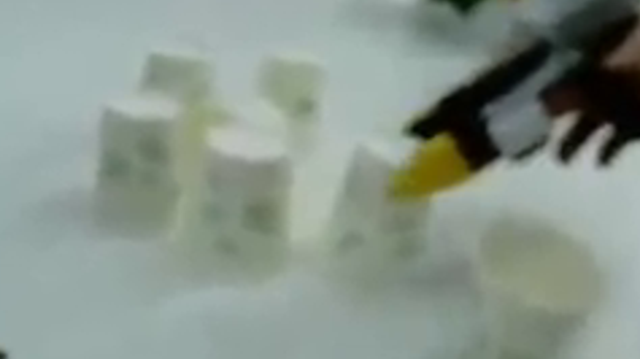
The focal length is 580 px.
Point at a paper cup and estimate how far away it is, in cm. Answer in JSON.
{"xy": [238, 209], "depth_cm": 32.7}
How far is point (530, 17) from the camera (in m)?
0.308
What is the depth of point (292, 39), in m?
0.789
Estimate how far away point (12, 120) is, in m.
0.459
